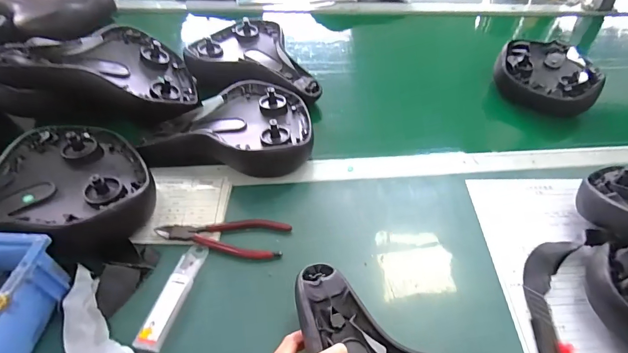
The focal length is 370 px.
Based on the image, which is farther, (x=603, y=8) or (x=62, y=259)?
(x=603, y=8)

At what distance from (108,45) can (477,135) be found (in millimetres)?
1135

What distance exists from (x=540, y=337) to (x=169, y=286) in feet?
1.213

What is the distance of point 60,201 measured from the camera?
0.469 meters

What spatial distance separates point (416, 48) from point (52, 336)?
1.237 m

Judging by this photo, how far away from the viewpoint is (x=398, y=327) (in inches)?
15.77

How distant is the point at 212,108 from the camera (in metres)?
0.591

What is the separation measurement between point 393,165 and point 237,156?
0.750ft

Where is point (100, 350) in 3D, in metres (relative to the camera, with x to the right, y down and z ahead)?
(-0.208, 0.174, 0.389)

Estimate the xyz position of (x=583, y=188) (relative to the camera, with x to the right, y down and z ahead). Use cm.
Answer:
(36.4, 1.6, 46.5)

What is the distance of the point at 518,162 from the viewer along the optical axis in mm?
564

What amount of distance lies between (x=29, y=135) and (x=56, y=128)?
0.097 ft

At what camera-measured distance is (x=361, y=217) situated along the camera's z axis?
49.6cm

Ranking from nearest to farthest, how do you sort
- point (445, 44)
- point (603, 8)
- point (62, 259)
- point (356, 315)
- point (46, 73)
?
1. point (356, 315)
2. point (62, 259)
3. point (46, 73)
4. point (603, 8)
5. point (445, 44)

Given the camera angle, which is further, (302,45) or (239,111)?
(302,45)

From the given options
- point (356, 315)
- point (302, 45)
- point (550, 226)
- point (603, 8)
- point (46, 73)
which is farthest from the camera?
point (603, 8)

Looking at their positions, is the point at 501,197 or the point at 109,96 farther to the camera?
the point at 109,96

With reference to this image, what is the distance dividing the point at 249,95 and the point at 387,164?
24.6cm

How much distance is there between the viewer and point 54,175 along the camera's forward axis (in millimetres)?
511

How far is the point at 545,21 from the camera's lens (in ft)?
3.616

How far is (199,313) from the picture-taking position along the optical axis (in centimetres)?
40.7

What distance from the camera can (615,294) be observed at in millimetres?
346

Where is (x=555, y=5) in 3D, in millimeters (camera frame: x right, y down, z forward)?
(693, -488, 1026)
